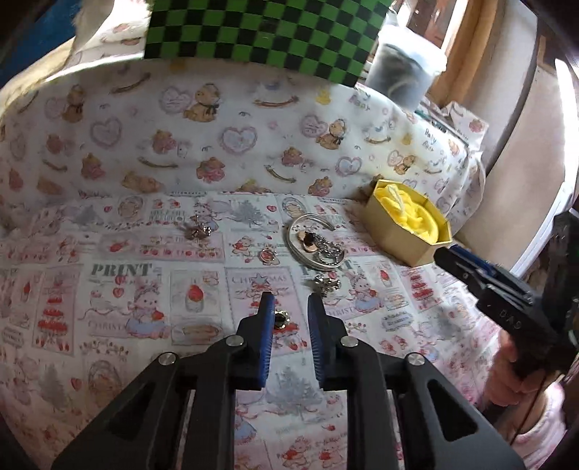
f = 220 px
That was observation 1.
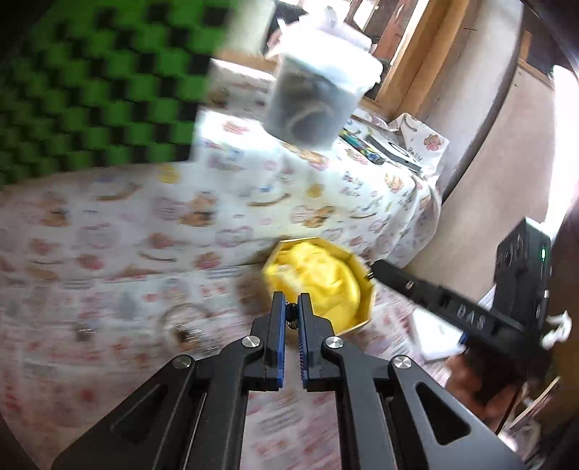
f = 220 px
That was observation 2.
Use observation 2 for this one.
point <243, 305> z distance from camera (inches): 8.7
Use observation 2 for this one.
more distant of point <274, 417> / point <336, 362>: point <274, 417>
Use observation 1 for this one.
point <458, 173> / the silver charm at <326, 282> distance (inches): 13.5
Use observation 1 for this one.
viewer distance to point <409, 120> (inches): 8.3
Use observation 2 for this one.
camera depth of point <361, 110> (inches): 11.2
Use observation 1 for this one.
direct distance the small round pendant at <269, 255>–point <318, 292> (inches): 2.1
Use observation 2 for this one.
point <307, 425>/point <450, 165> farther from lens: point <450, 165>
